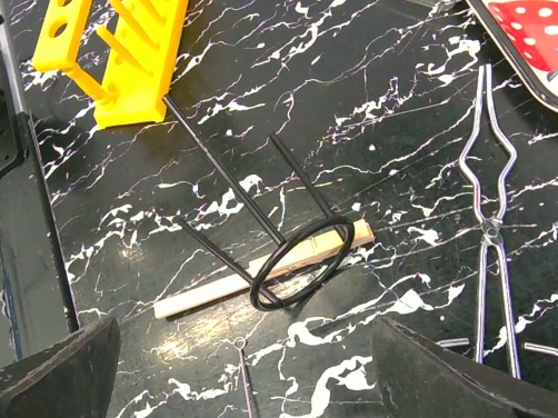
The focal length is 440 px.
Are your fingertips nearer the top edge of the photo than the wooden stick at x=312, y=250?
No.

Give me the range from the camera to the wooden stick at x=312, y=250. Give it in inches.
12.1 inches.

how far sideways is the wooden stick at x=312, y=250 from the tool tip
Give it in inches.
Right 1.9 inches.

